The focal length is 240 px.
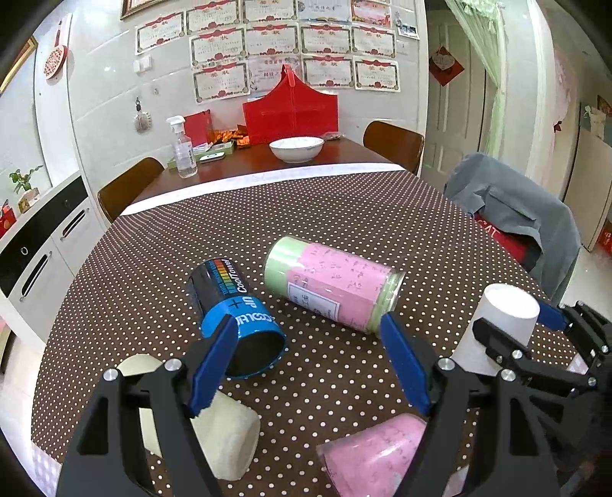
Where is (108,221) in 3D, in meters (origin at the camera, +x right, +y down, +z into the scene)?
(-1.316, -0.230, 1.125)

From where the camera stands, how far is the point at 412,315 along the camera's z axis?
0.241 metres

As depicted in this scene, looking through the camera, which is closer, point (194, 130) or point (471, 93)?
point (194, 130)

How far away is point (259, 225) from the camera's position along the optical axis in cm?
40.2

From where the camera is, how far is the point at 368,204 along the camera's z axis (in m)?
0.436

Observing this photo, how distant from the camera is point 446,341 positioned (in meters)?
0.207

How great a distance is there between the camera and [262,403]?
0.177 m

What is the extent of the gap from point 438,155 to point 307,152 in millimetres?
1967

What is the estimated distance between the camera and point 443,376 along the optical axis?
64 millimetres

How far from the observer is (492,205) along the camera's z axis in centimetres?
51.7

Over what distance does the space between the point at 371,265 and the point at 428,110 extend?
2413 mm

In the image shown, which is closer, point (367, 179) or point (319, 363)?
point (319, 363)

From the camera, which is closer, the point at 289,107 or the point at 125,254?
the point at 125,254

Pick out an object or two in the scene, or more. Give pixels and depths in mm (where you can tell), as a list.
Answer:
- red holder (292, 111): 880 mm
- curtained door (493, 77)

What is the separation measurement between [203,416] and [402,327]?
0.421ft

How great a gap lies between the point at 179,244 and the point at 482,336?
0.435m

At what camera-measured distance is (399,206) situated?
0.429 m

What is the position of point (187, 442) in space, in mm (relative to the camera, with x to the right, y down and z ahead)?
(-31, 48, 40)
